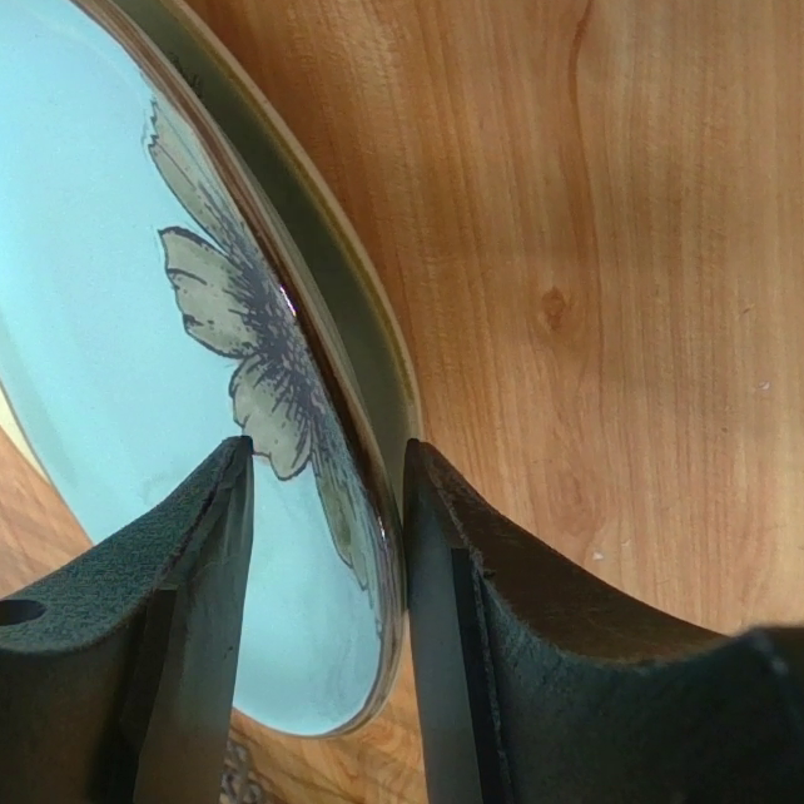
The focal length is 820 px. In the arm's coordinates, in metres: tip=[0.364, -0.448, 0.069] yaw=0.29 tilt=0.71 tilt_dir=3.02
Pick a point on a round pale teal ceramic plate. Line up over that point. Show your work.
Round pale teal ceramic plate: at (150, 287)
Going straight down, the gripper lands at: (470, 346)
Offset right in the picture ~ -0.076 m
Offset up in the picture ~ 0.000 m
Picture right, in the arm's axes = (cos(yaw), sin(yaw)) = (cos(0.29), sin(0.29)) = (0.958, 0.286)
Picture up, in the arm's axes = (-sin(yaw), cos(yaw)) = (-0.286, 0.958)
Move = offset right * picture right + offset up * picture up = -0.076 * (0.958, 0.286) + 0.000 * (-0.286, 0.958) = (-0.073, -0.022) m
Target = tip + move = (0.364, -0.448) + (-0.073, -0.022) = (0.291, -0.470) m
Distance to move = sqrt((-0.073)**2 + (-0.022)**2) = 0.076 m
Already lined up (within 0.02 m)? 0.076 >= 0.02, so no
